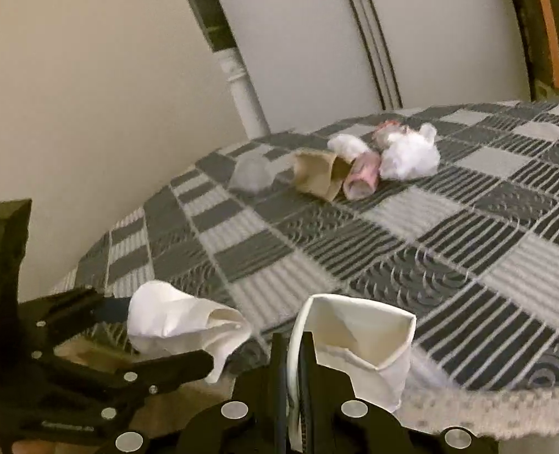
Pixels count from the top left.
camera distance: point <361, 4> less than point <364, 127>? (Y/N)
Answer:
N
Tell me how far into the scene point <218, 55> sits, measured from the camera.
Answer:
44.9 inches
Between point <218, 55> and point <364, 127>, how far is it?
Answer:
31.4 inches
